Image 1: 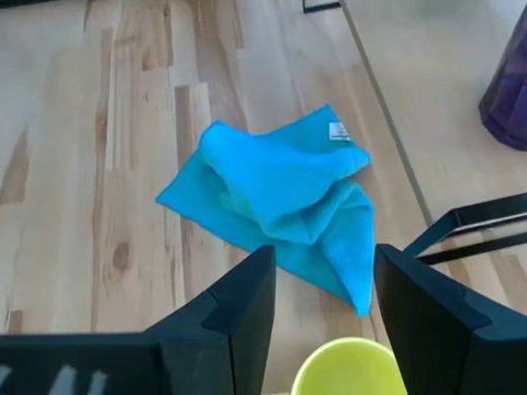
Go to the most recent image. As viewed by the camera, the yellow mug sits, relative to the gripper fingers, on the right.
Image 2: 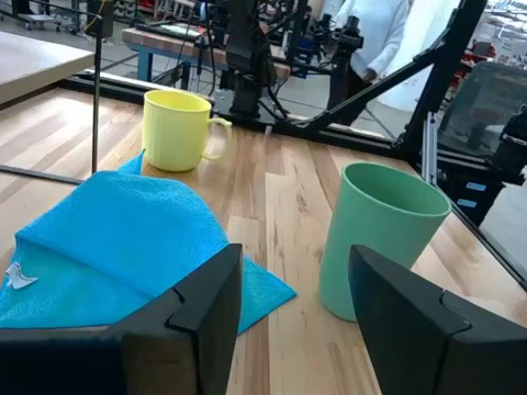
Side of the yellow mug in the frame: left.
